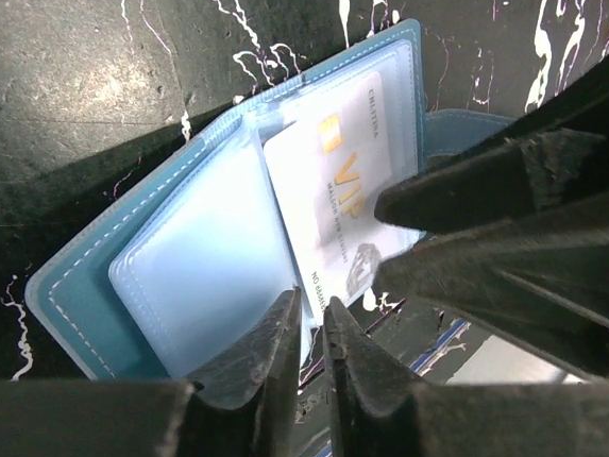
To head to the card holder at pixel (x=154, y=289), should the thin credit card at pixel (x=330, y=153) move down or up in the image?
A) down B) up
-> A
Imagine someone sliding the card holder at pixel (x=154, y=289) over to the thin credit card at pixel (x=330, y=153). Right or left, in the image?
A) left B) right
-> B
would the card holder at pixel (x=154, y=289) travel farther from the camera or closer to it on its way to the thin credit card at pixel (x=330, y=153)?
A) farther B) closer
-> A
